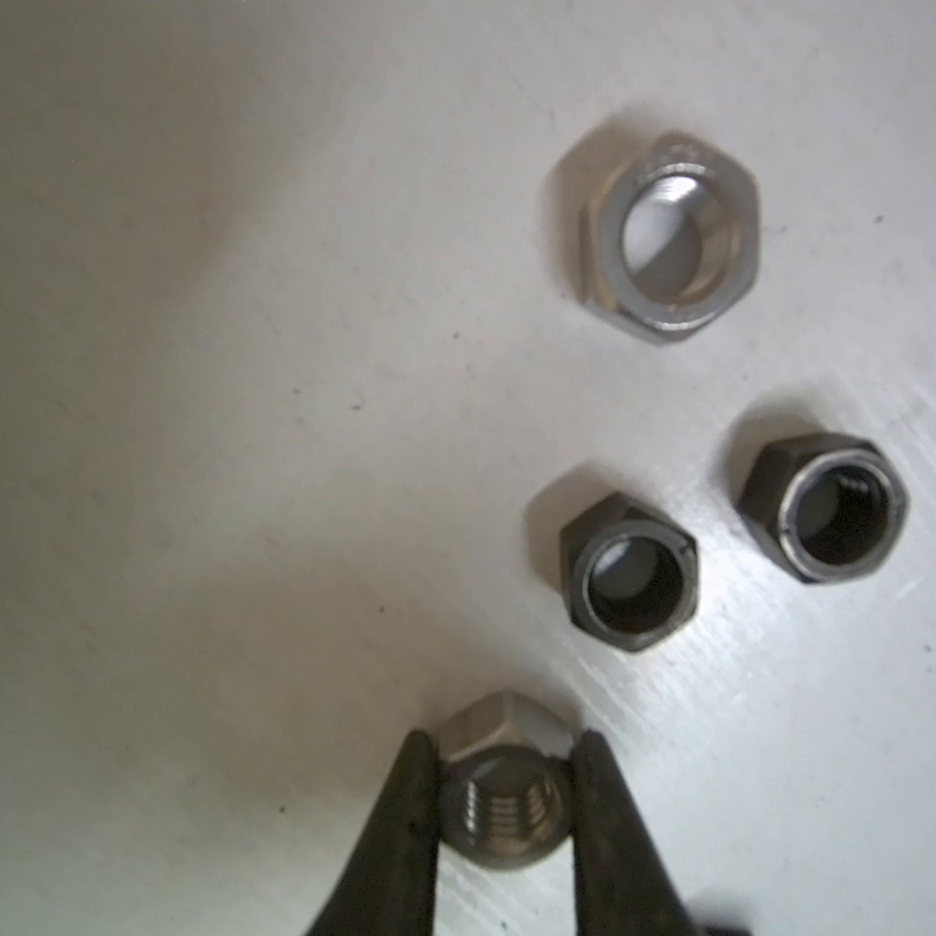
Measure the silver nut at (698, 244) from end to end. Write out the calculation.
Real size ≈ 2.4 cm
Endpoints: (593, 198), (757, 271)
Size in pixels = sqrt((757 - 593)^2 + (271 - 198)^2) = 180 px
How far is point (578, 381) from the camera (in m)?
0.084
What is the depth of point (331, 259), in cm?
8.0
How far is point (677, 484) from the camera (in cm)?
8.8
